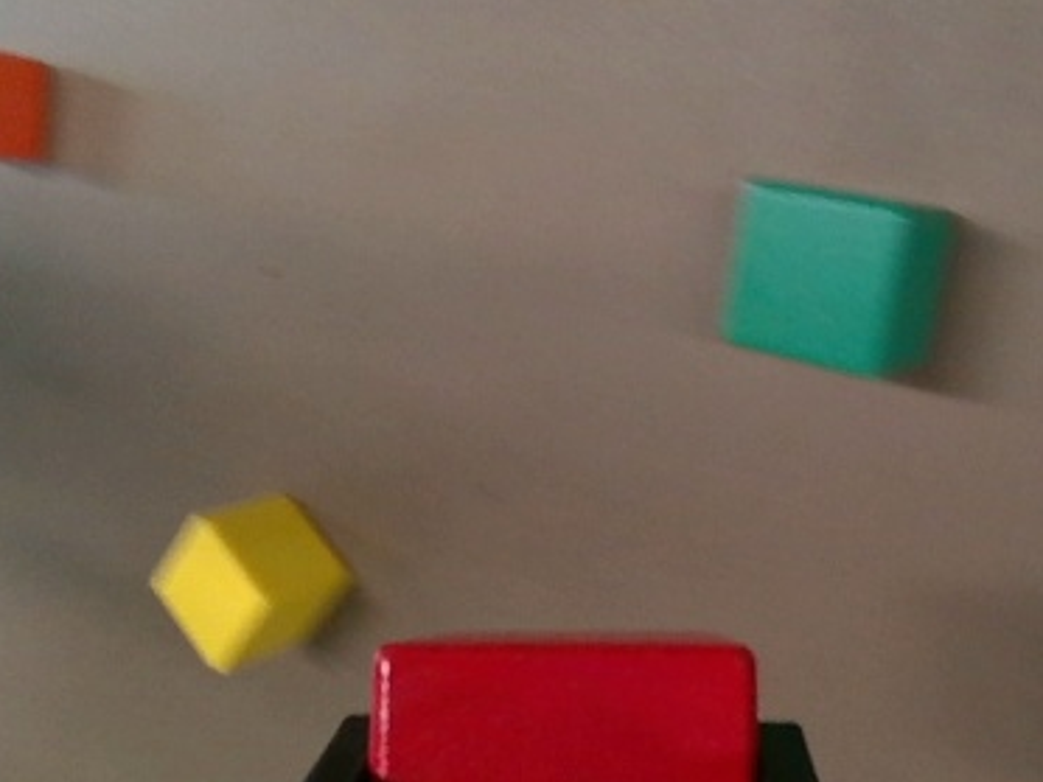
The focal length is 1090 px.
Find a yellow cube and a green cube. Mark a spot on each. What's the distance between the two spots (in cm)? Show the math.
Yellow cube: at (248, 578), depth: about 42.7 cm
Green cube: at (834, 270), depth: about 30.2 cm
Gap across the image: about 23.6 cm
Depth gap = 42.7 - 30.2 = 12.5 cm
Total distance = sqrt(gap across the image^2 + depth gap^2) = sqrt(23.6^2 + 12.5^2) = 26.7 cm
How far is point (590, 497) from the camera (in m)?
0.406
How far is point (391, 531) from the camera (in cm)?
45.5
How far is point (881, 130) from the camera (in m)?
0.340
